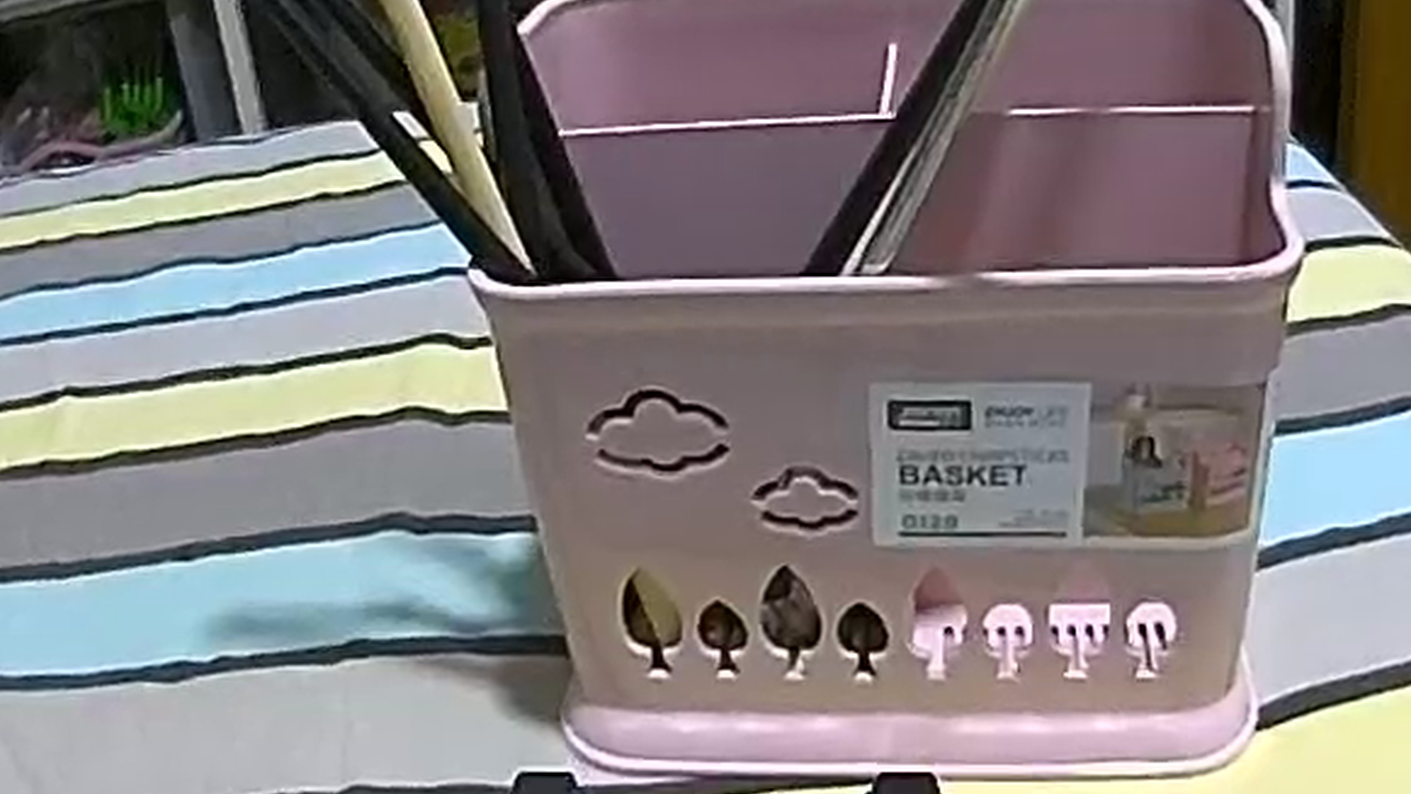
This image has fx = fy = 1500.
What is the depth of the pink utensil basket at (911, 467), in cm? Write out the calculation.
Physical span ≈ 13.5 cm
Edge pixels: (504, 370), (1274, 364)
Span in pixels = √((1274 - 504)² + (370 - 364)²) = 770 px
Distance = focal length · physical span / span in pixels = 1500 · 13.5 / 770 = 26.3 cm
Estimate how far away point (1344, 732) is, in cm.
28.6
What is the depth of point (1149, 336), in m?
0.24
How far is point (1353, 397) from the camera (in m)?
0.39
